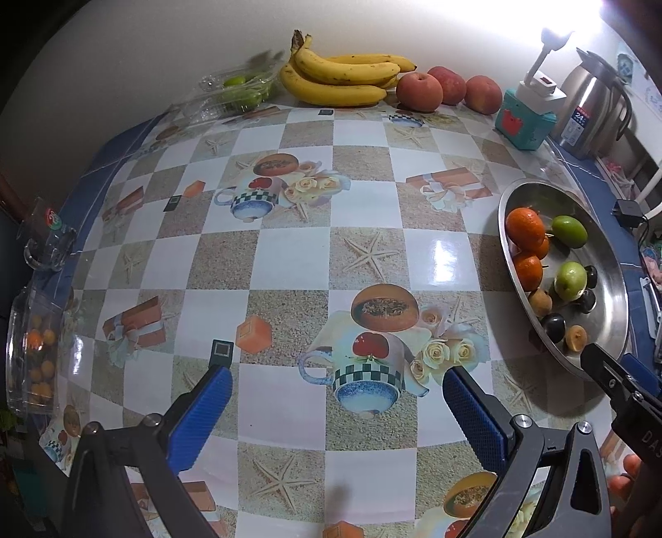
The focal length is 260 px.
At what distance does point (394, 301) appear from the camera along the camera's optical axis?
0.646 feet

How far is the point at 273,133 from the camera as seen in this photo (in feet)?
0.931

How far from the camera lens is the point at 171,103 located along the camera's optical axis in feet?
1.192

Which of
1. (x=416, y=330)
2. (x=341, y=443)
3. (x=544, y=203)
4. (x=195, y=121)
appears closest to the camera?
(x=341, y=443)

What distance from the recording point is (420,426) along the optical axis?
0.159 metres

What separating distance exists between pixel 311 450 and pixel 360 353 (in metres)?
0.081

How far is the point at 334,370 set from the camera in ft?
0.580

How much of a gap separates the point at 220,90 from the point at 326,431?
18.36 inches

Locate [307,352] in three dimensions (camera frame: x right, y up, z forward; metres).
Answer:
(-0.021, -0.045, 0.183)

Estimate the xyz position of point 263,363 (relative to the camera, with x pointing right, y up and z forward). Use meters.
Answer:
(-0.053, -0.054, 0.180)

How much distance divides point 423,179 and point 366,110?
0.532ft

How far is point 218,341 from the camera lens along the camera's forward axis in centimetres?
18.7

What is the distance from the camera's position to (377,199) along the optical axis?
0.774 ft

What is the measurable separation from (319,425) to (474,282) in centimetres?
17.3

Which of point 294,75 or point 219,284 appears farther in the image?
point 294,75

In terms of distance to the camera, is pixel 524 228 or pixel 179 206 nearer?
pixel 524 228

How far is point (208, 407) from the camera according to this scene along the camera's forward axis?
0.273 ft

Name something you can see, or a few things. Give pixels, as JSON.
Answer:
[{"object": "tray", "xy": [612, 265]}, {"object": "mug", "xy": [46, 244]}, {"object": "glass container", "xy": [35, 352]}]
